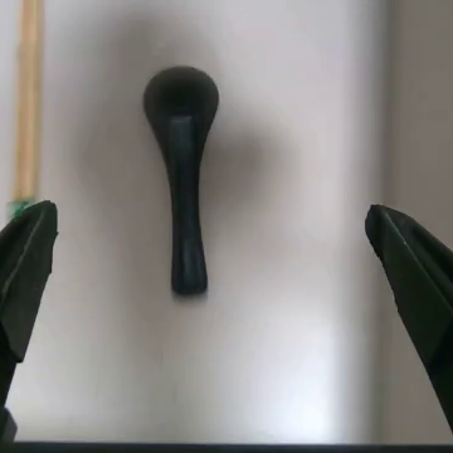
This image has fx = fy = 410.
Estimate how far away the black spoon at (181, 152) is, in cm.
27.3
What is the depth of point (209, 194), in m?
0.282
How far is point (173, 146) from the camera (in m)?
0.273
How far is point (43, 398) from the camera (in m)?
0.257
